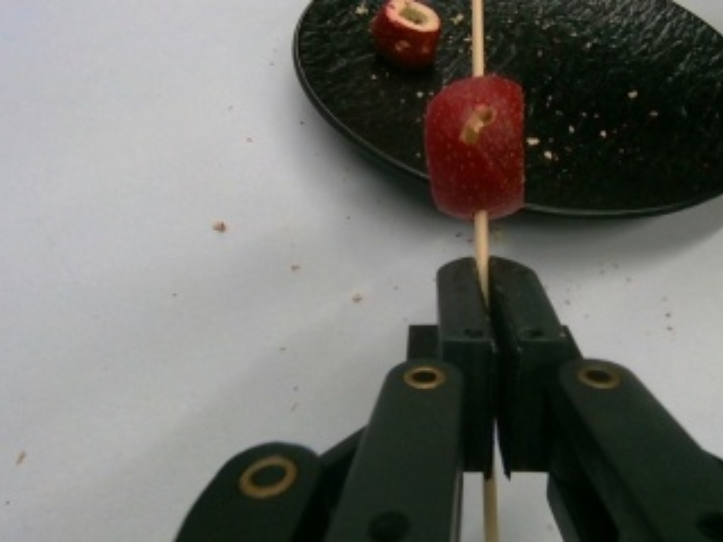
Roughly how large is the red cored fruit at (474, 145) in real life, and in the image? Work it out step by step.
Actual size ≈ 2.5 cm
Edges: (474, 77), (474, 215)
Size in the image = 215 - 77 = 138 px
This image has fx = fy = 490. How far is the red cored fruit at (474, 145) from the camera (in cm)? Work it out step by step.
Depth = focal length · actual size / size in the image = 490 · 2.5 / 138 = 8.9 cm
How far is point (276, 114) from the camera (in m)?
0.210
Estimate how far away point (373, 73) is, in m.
0.213
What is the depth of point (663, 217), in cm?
19.3
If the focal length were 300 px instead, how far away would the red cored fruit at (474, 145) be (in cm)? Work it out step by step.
Depth = focal length · actual size / size in the image = 300 · 2.5 / 138 = 5.4 cm
